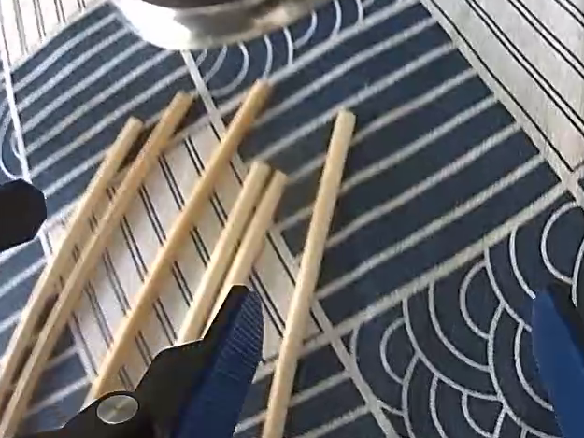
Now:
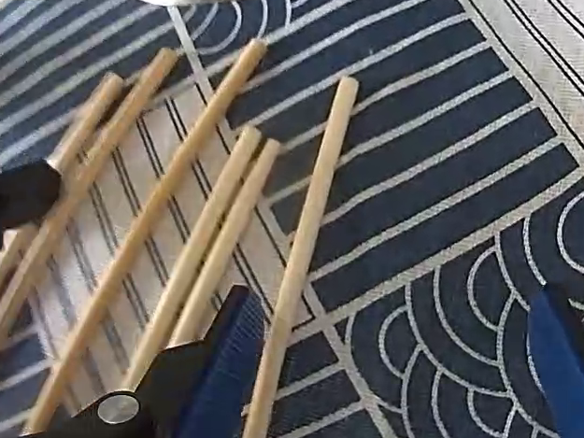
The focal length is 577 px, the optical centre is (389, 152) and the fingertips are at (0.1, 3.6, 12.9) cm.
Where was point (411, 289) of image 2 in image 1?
[408, 303]
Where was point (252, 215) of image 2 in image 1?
[265, 240]
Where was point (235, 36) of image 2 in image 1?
[244, 77]
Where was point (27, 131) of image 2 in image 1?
[61, 172]
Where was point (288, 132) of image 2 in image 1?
[293, 163]
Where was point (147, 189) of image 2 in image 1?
[170, 220]
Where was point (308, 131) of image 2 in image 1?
[312, 162]
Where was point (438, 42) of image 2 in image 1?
[428, 72]
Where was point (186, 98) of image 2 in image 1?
[202, 137]
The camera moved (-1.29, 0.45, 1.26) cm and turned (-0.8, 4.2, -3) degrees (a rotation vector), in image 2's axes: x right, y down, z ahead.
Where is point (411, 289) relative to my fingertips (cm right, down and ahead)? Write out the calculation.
In image 1: (408, 303)
Lens distortion: small
Corrected for the turn = (408, 303) rotated by (0.8, -4.2, 3) degrees = (358, 294)
Disparity in x = 358 - 411 = -53 px
Pixels from centre = 358 - 389 = -31 px
Depth = (focal length * move right - pixels from centre * move ahead) / disparity = (577 * (-1.29) - (-31) * 1.26) / (-53) = (-744.33 - (-39.06)) / (-53) = -705.27 / (-53) = 13.3 cm
Right of the camera = (x - centre x) * depth / focal length = (411 - 389) * 13.3 / 577 = 0.5 cm
Down from the camera = (y - centre y) * depth / focal length = (289 - 152) * 13.3 / 577 = 3.2 cm
From the fingertips = (right, down, depth) - fingertips = (0.5, 3.2, 13.3) - (0.1, 3.6, 12.9) = (0.4, -0.4, 0.4) cm
Between the fingers? yes
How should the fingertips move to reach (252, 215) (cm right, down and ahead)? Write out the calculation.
In image 1: (265, 240)
Lens distortion: small
Corrected for the turn = (265, 240) rotated by (0.8, -4.2, 3) degrees = (216, 226)
Disparity in x = 216 - 252 = -36 px
Pixels from centre = 216 - 389 = -173 px
Depth = (focal length * move right - pixels from centre * move ahead) / disparity = (577 * (-1.29) - (-173) * 1.26) / (-36) = (-744.33 - (-217.98)) / (-36) = -526.35 / (-36) = 14.6 cm
Right of the camera = (x - centre x) * depth / focal length = (252 - 389) * 14.6 / 577 = -3.5 cm
Down from the camera = (y - centre y) * depth / focal length = (215 - 152) * 14.6 / 577 = 1.6 cm
From the fingertips = (right, down, depth) - fingertips = (-3.5, 1.6, 14.6) - (0.1, 3.6, 12.9) = (-3.6, -2.0, 1.7) cm
Between the fingers? no
